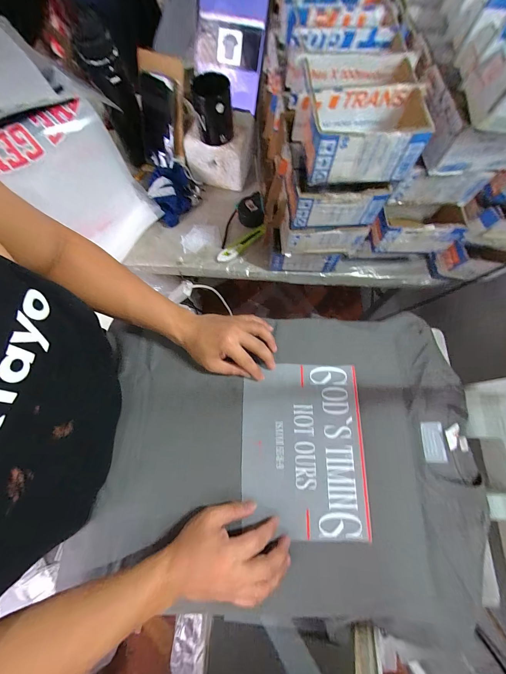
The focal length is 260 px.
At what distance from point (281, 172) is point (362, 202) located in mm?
183

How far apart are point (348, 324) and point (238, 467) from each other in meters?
0.300

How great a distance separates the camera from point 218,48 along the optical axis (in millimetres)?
662

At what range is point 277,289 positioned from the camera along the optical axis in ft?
4.955

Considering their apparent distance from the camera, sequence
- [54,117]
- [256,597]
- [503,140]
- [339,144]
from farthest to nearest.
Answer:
[54,117]
[503,140]
[339,144]
[256,597]

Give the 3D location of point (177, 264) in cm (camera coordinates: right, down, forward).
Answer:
(-19.1, -18.3, 66.0)

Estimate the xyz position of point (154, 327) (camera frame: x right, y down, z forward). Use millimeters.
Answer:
(-153, -15, 404)

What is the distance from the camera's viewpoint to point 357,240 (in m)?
0.519

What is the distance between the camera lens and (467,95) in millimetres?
352

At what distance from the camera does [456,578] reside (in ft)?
1.169

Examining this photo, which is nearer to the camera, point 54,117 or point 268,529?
point 268,529

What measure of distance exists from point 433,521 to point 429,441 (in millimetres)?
111

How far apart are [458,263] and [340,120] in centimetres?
41.3

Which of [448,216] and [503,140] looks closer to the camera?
[503,140]

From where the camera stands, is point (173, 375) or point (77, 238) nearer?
point (77, 238)

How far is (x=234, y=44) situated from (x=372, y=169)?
0.558m

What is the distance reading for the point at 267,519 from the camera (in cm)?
36.1

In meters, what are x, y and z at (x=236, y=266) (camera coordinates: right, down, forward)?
(-0.042, -0.180, 0.661)

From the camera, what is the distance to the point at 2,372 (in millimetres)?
190

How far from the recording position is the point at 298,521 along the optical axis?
36.9 centimetres

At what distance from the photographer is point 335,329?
18.02 inches

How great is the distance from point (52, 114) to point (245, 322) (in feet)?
1.746

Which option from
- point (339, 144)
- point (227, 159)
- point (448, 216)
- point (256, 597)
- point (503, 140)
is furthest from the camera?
point (227, 159)
